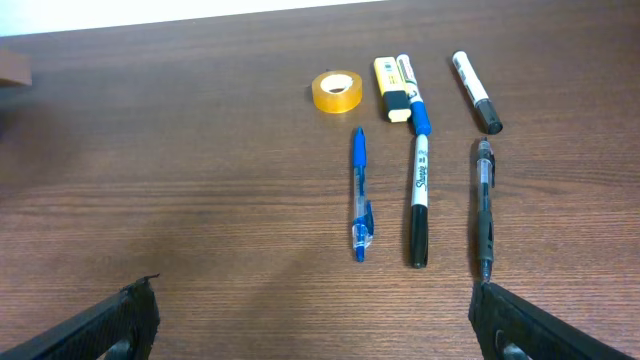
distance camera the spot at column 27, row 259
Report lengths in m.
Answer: 0.259 metres
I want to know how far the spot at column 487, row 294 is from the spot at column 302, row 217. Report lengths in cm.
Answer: 18.6 centimetres
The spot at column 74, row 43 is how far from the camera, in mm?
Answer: 534 millimetres
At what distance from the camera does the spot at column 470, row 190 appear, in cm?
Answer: 26.7 centimetres
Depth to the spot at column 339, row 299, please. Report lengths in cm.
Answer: 21.7 centimetres
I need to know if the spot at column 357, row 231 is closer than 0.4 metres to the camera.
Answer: yes
